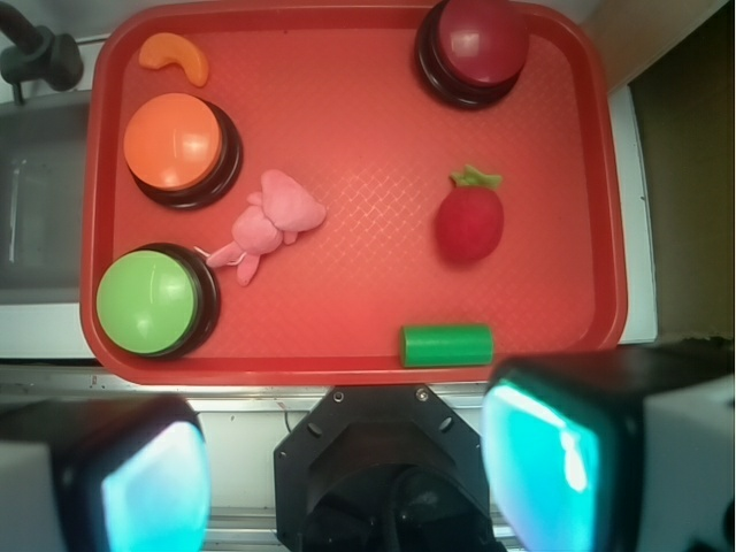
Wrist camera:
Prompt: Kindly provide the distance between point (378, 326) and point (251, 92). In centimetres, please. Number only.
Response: 21.3

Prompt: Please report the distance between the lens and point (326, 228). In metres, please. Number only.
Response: 0.293

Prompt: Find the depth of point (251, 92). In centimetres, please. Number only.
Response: 30.0

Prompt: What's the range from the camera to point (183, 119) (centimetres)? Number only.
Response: 26.1

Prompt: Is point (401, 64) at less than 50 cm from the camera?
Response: Yes.

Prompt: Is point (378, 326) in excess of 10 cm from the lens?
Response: Yes.

